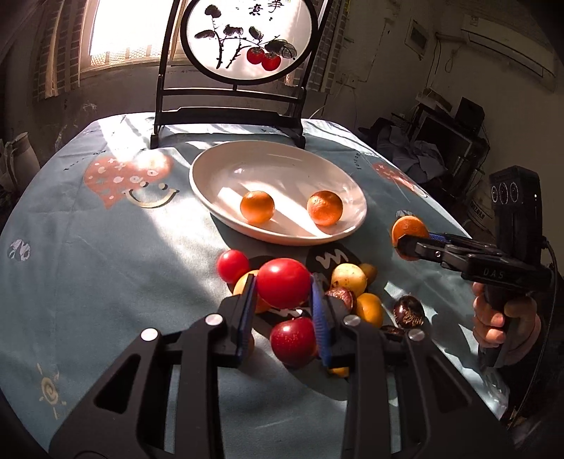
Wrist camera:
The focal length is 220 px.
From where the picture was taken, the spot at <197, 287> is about 18.0 centimeters away.
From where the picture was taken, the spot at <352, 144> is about 60.2 centimeters away.
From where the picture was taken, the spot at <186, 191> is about 27.8 centimeters away.
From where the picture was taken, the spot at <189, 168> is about 31.7 centimeters away.
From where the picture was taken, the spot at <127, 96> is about 69.1 centimeters away.
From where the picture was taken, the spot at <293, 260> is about 11.7 centimeters away.
